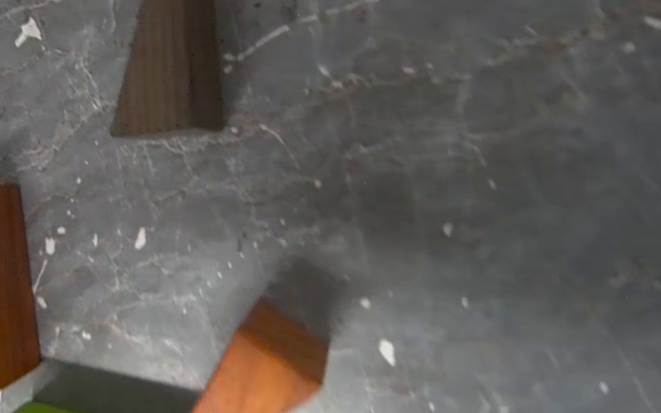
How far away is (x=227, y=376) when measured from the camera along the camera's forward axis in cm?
13.3

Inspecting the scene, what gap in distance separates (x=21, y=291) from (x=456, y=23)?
0.534ft

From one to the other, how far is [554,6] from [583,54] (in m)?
0.014

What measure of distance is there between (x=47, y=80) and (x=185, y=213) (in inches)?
2.68

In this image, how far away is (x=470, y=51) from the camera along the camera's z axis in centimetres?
15.2

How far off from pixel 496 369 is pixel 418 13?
0.318 feet

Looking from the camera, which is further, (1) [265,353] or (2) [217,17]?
(2) [217,17]

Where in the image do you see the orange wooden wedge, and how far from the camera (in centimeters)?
(245, 392), 13.3 centimeters

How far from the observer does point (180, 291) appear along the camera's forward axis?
0.164 m

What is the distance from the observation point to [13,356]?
0.154 metres

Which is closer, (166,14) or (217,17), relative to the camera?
(166,14)

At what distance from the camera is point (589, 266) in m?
0.155

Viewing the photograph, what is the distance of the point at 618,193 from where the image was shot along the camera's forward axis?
153mm

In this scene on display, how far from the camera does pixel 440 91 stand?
153 mm

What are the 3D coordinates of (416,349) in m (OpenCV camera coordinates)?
(0.023, 0.039, 0.160)

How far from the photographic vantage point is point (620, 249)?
0.154 m

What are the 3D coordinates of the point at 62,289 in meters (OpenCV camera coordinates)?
(-0.098, 0.029, 0.167)
